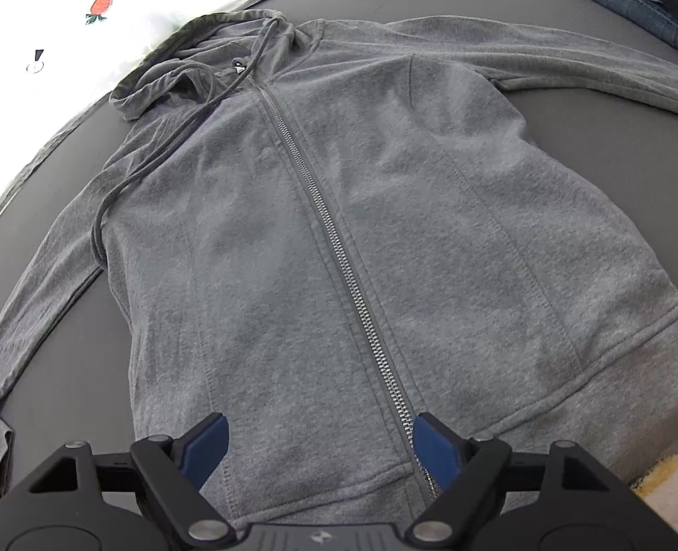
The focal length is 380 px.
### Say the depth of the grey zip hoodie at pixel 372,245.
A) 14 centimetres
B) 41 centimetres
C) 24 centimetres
C

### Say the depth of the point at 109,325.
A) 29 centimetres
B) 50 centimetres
A

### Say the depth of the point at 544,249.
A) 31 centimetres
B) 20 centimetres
B

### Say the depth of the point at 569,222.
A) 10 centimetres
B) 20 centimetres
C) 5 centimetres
B

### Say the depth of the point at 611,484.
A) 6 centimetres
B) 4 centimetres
A

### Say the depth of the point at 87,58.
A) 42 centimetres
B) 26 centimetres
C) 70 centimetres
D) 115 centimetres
A

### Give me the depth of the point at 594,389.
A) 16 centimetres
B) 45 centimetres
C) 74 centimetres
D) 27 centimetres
A

